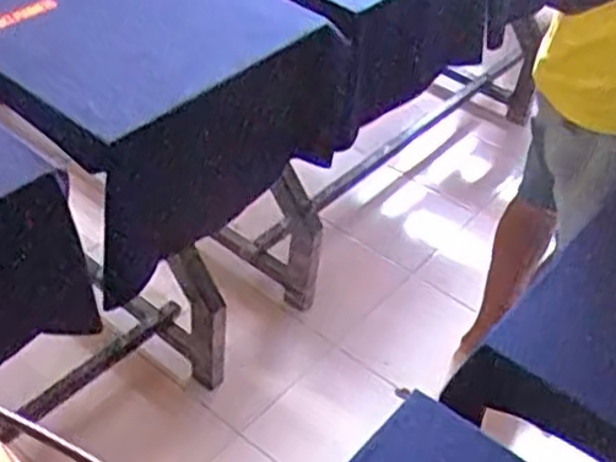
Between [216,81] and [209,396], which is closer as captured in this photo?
[216,81]

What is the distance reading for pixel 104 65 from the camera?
118.3 centimetres

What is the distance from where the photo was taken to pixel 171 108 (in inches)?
46.03

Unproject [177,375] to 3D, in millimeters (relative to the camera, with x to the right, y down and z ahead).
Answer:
(-294, 325, 1891)

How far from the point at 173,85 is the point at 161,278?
754mm

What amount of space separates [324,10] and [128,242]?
1.543 ft

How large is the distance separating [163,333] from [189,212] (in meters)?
0.768

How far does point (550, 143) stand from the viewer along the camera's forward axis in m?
1.435

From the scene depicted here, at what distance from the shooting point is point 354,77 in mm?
1424

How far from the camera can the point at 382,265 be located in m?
2.207

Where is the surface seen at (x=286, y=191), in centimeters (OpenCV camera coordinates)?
(-5.0, -9.2, 193.8)

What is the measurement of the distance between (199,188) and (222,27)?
25.1 cm

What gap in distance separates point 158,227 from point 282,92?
0.854 feet

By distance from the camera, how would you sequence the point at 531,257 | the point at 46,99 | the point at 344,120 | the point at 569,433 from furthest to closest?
the point at 531,257, the point at 344,120, the point at 46,99, the point at 569,433

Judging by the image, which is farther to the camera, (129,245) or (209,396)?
(209,396)

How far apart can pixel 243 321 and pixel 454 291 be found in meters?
0.565

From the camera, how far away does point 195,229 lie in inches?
46.62

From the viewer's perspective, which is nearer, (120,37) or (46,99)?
(46,99)

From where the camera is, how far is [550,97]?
52.74 inches

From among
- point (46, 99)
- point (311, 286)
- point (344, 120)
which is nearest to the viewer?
point (46, 99)

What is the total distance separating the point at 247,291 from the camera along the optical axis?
2093 millimetres

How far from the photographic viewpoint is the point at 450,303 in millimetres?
2158

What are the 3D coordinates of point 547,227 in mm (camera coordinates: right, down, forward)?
(485, -8, 1679)
